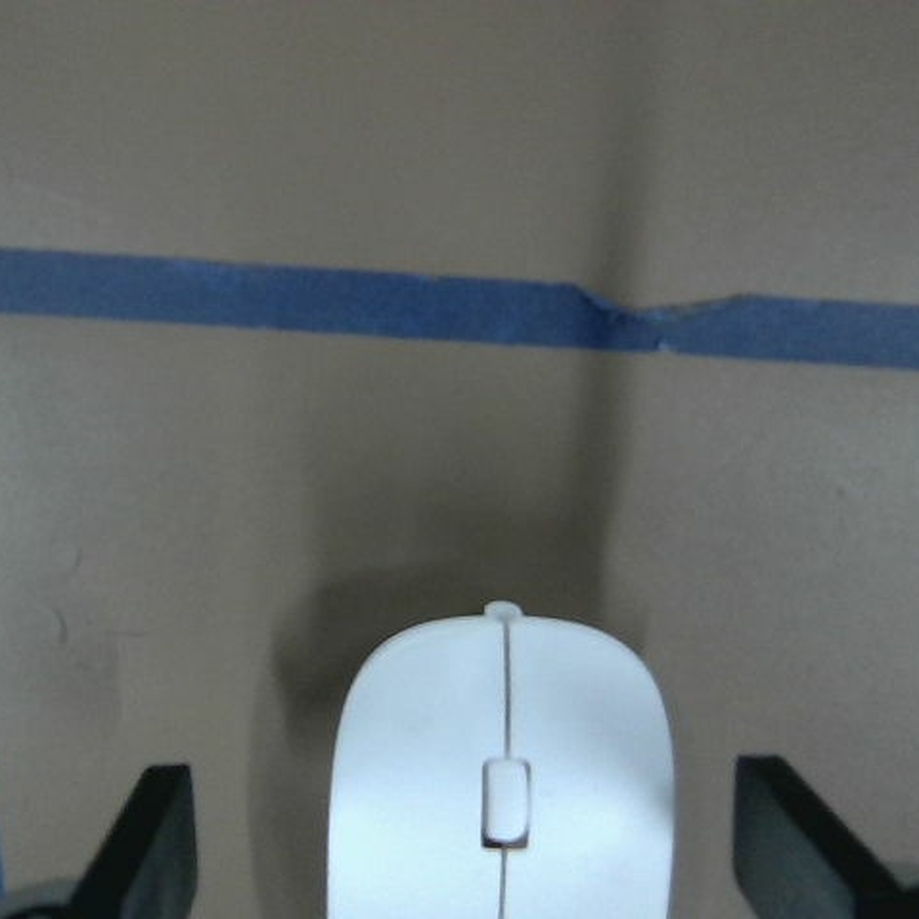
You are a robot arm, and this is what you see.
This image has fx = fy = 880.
How far away does the mouse @ (x=502, y=739) sit from the point where this was shot? No need to be exact. Say it as you would aloud.
one hundred thirty-eight millimetres

How far must I translate sideways so my jaws align with the mouse @ (x=502, y=739)? No need to be exact. Say it as you would aloud.
right five millimetres

